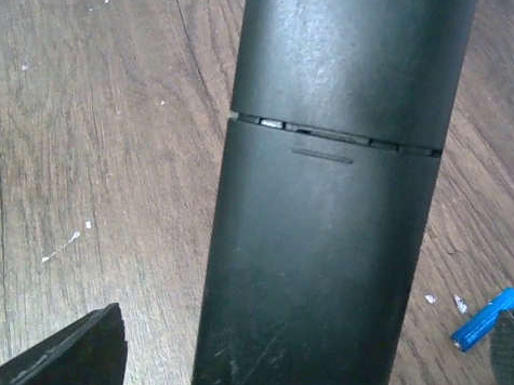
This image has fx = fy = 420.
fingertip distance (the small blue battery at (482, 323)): 34 millimeters
